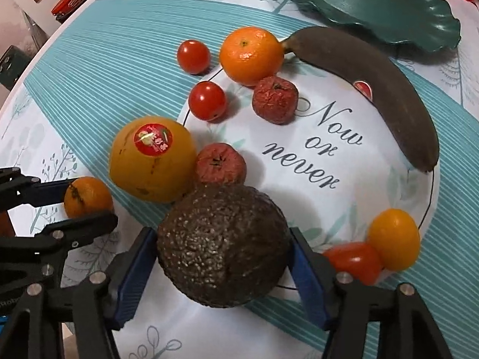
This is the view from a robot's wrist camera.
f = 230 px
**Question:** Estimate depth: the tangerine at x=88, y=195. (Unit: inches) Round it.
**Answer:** 6 inches

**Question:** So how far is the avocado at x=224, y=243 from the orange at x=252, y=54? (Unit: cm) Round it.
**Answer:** 12 centimeters

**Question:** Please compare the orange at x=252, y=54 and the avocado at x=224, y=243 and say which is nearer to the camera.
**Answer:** The avocado

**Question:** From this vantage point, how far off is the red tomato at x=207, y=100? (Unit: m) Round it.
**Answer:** 0.15 meters

